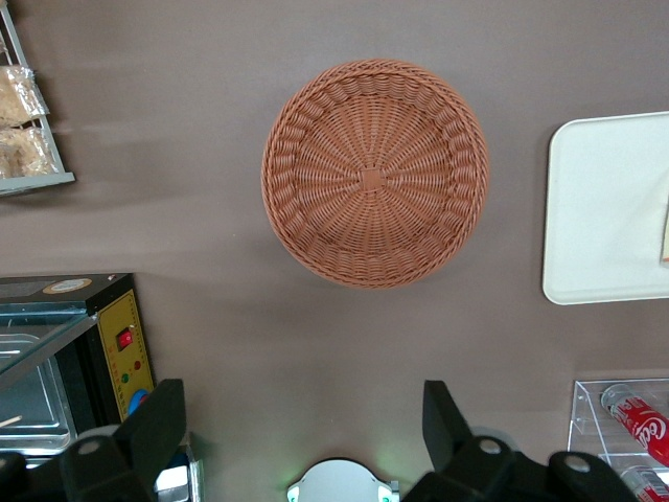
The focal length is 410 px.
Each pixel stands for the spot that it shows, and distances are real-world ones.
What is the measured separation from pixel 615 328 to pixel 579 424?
17.6cm

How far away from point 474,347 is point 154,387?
0.536 m

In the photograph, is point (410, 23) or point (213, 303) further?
point (213, 303)

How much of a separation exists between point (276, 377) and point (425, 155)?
1.389 feet

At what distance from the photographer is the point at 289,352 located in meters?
0.661

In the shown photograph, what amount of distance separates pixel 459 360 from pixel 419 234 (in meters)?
0.223

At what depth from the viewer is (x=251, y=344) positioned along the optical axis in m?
0.660

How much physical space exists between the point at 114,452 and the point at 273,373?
0.590 metres

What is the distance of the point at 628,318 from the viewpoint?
61.6 centimetres

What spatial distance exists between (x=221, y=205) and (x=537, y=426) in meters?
0.628

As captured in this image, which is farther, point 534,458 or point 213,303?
point 534,458

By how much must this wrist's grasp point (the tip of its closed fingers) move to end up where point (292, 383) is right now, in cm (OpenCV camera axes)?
(-6.3, 16.0, 51.4)

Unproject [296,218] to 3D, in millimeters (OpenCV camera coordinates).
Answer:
(-58, -54, 573)

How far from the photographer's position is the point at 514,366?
0.649 metres

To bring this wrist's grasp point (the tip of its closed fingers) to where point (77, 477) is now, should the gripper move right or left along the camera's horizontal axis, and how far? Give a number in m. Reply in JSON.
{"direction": "left", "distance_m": 0.048}

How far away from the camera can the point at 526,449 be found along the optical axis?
691 mm

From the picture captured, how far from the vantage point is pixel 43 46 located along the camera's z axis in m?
0.549

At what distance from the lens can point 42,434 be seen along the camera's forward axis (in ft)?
2.047

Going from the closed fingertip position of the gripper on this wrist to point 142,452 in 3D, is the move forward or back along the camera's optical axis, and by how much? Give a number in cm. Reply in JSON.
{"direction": "back", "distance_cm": 4.7}

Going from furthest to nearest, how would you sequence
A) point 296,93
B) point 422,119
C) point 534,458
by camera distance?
point 534,458 > point 422,119 > point 296,93

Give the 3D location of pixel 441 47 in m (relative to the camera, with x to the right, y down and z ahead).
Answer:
(0.136, -0.272, 0.524)

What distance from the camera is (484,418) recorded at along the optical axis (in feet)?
2.225

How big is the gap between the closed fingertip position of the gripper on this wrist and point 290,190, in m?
0.428

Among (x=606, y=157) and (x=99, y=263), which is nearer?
(x=606, y=157)

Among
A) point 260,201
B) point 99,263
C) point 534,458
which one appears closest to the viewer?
point 260,201

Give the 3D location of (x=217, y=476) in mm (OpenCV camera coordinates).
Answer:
(-220, 404, 741)

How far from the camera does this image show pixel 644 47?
0.513 meters
